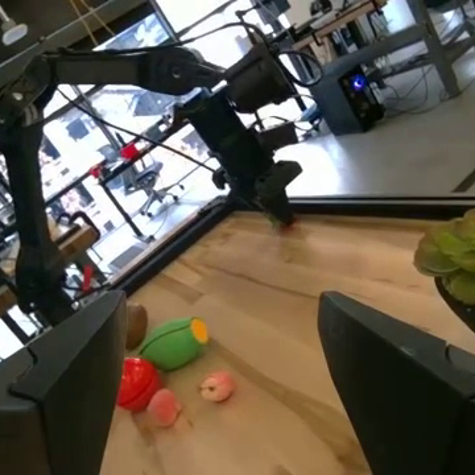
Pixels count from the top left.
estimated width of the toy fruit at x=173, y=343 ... 45 mm
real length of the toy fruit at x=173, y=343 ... 74 mm
